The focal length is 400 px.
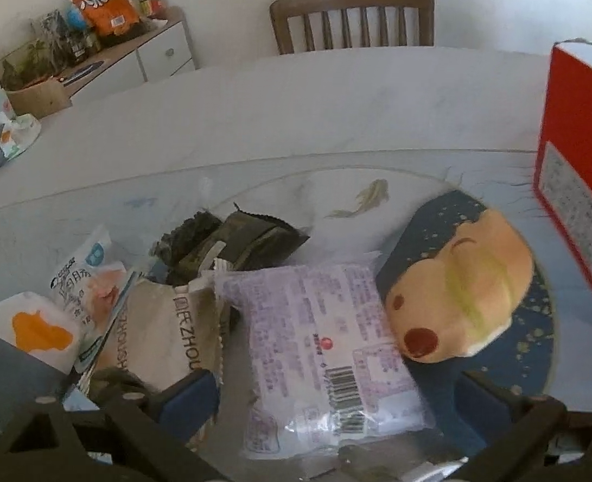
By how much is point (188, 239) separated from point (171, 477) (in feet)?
0.713

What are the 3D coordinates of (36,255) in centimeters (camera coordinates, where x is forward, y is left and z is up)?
(36.8, 27.4, -0.8)

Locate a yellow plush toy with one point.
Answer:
(460, 295)

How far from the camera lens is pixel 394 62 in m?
0.495

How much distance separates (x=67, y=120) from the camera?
655 millimetres

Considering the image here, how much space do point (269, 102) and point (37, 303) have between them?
340 mm

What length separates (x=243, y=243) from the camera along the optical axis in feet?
0.833

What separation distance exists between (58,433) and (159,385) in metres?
0.121

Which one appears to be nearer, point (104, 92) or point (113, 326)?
point (113, 326)

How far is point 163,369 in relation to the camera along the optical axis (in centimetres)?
18.8

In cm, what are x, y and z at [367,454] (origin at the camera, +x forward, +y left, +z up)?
(16.2, -3.0, -9.4)

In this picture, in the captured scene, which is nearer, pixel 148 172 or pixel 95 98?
pixel 148 172

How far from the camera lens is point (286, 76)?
1.720 feet

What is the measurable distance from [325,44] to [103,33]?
0.612 m

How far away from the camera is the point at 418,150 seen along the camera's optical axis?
0.334 m

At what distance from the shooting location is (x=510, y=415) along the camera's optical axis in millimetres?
82

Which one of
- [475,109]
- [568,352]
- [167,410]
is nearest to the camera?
[167,410]

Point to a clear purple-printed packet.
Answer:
(330, 349)

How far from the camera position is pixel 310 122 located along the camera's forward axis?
408 millimetres
